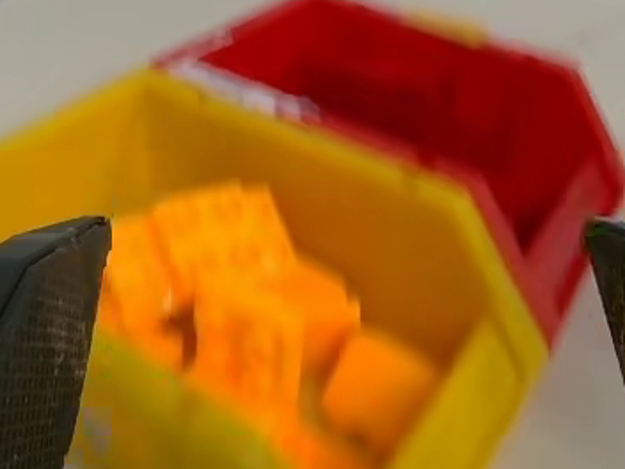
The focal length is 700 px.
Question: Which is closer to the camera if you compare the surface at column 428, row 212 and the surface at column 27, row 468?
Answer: surface at column 27, row 468

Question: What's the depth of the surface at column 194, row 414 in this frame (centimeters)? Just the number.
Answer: 14.6

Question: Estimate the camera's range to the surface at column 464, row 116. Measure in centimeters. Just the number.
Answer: 32.0

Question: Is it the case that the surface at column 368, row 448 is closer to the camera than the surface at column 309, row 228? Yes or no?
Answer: yes

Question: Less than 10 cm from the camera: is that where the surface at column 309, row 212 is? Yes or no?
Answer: no

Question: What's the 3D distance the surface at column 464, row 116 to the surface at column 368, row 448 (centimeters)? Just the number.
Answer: 16.4

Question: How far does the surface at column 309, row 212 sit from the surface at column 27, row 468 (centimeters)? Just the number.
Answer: 18.1

